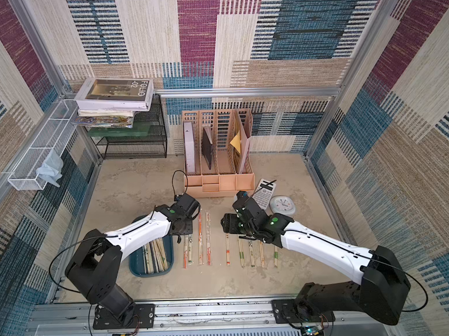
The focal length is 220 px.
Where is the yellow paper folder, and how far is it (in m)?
(235, 142), 0.915 m
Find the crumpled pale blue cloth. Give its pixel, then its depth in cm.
(51, 170), 67.6 cm
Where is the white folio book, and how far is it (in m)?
(129, 95), 0.847 m
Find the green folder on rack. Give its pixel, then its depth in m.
(139, 129), 1.036 m
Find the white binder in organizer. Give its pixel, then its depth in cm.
(188, 134), 103.9 cm
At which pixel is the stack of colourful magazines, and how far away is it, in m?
(89, 118), 0.840 m
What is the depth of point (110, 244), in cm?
47.4
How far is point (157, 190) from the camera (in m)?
1.10
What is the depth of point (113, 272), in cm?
45.1
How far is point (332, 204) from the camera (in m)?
1.07
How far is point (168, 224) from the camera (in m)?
0.60
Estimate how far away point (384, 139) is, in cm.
77.0
